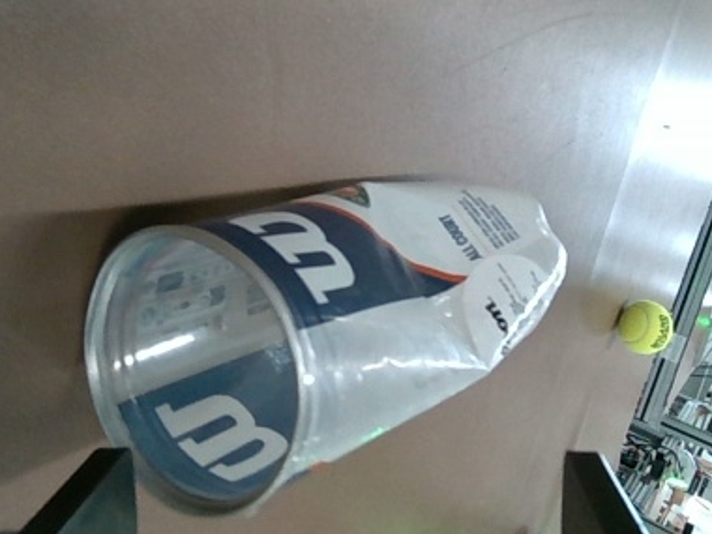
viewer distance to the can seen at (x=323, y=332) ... 186 mm.
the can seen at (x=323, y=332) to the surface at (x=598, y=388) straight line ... 900 mm.
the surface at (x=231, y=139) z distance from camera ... 228 mm.
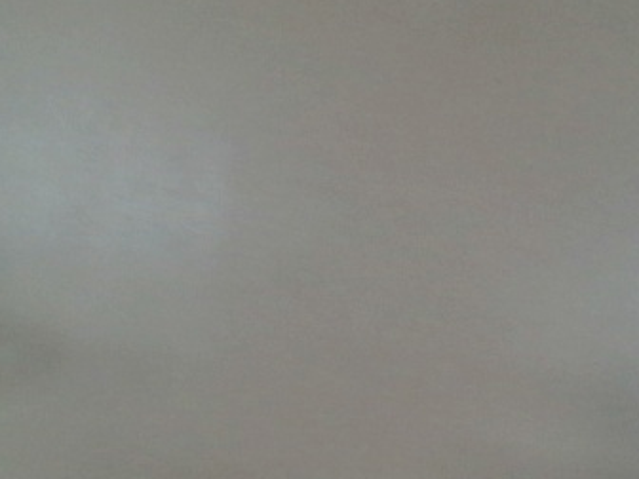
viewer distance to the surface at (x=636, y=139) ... 537 mm.
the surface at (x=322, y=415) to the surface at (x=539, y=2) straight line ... 349 mm.
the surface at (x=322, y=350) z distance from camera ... 551 mm.
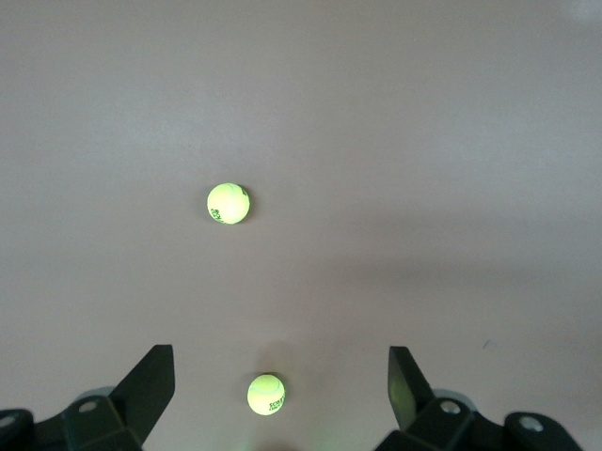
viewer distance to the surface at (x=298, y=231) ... 649 mm.
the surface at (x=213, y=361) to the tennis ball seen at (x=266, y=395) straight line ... 121 mm.
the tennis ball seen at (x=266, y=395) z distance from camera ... 650 mm.
